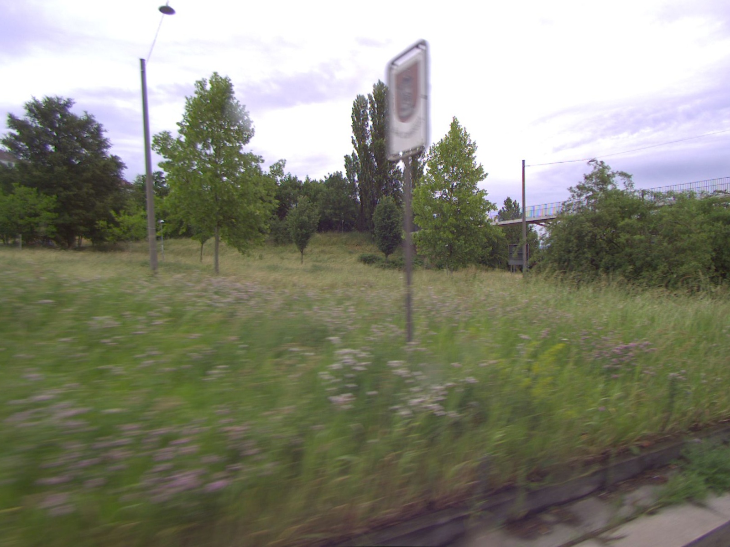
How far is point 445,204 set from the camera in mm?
35151

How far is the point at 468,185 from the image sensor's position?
35.5 meters

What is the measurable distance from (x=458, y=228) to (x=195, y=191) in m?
21.1

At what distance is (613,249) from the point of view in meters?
12.4

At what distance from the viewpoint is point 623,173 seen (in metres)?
12.3

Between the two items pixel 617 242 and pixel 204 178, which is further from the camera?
pixel 204 178

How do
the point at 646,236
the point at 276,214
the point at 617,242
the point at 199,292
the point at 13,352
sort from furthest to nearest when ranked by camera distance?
the point at 276,214, the point at 617,242, the point at 646,236, the point at 199,292, the point at 13,352

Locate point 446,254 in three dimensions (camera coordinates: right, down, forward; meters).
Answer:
(6.82, -1.52, 37.14)

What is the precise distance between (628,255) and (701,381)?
8858 millimetres

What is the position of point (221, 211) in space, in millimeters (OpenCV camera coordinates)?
(-8296, -3454, 26683)

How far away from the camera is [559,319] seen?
210 inches

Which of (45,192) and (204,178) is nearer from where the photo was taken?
(204,178)

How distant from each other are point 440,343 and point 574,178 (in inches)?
384

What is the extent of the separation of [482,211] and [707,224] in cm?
2807

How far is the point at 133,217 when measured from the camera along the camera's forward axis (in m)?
40.7

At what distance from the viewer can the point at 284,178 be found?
73157mm

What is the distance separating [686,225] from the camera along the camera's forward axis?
424 inches

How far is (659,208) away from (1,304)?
44.4 ft

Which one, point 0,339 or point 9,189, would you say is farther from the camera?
point 9,189

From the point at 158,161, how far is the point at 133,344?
24.4m

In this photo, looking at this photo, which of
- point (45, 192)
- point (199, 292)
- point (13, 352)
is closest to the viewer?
point (13, 352)

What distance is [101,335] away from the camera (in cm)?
422

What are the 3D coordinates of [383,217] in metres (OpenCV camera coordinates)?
(2.22, -6.17, 51.36)
